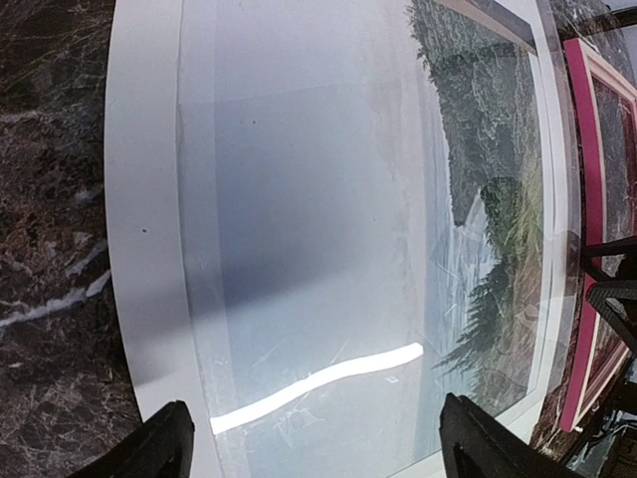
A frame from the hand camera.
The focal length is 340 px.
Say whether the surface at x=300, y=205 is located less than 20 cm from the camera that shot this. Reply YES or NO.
YES.

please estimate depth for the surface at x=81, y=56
9.2 cm.

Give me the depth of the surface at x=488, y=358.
19.4 cm.

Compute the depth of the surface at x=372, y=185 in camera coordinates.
14.4 cm.

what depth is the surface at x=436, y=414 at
17.7 cm.

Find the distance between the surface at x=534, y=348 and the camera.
22.2 cm.

